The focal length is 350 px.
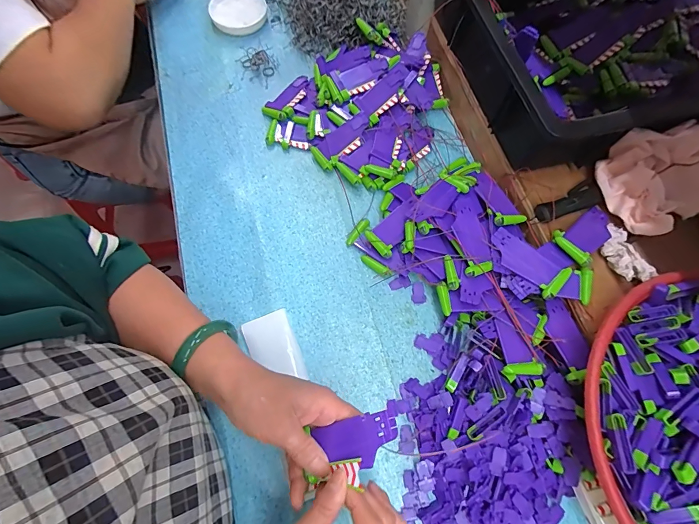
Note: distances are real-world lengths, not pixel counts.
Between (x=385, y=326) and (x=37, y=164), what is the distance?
731 millimetres

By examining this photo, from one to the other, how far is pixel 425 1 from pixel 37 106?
54.7 centimetres

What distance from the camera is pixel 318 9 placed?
21.34 inches

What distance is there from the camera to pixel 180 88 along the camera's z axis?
539mm

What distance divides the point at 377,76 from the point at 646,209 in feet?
1.207

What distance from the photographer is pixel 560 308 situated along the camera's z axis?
393mm

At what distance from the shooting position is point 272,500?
35.7 centimetres

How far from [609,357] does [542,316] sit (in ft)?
0.233

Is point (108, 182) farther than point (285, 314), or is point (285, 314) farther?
point (108, 182)

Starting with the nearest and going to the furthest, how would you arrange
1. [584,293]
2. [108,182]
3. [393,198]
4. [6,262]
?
[6,262] < [584,293] < [393,198] < [108,182]

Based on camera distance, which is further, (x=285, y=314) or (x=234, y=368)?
(x=285, y=314)

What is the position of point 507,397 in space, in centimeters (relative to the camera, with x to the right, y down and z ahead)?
(16.9, 14.5, 37.7)

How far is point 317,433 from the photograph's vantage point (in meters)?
0.300

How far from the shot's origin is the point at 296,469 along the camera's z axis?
29.5 cm

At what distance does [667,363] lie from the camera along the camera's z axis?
342 millimetres

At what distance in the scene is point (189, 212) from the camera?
0.466m

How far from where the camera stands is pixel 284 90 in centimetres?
53.6

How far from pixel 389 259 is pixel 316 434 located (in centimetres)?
22.0

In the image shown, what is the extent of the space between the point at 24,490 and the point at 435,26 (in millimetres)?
634

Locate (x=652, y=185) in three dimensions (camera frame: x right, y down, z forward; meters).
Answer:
(0.325, -0.082, 0.378)

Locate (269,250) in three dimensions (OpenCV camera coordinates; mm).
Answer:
(-103, -14, 453)

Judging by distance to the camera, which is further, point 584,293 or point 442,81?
point 442,81

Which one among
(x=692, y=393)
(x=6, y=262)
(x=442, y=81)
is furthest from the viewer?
(x=442, y=81)
